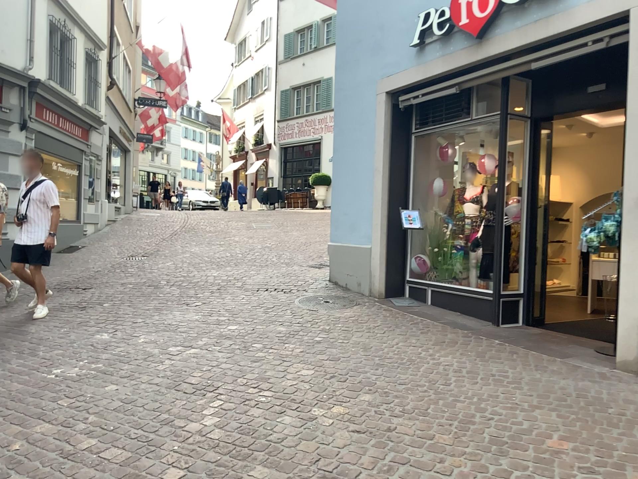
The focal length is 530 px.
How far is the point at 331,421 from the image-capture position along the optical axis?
9.96ft

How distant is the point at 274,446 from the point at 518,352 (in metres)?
2.56

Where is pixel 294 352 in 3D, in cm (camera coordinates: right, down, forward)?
(-17, 94, 444)

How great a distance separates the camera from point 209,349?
4.55 meters

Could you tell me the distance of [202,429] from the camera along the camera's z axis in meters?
3.00

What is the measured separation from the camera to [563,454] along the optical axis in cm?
259

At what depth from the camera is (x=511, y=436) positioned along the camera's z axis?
280 centimetres

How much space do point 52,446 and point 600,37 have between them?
4717 mm

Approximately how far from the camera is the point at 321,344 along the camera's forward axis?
4.65 meters

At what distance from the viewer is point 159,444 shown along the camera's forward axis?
2850 mm

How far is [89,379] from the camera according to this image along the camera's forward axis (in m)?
3.91

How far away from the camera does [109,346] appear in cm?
474

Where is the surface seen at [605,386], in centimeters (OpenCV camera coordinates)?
(195, 98, 355)

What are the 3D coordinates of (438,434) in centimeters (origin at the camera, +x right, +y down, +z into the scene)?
(67, 104, 285)
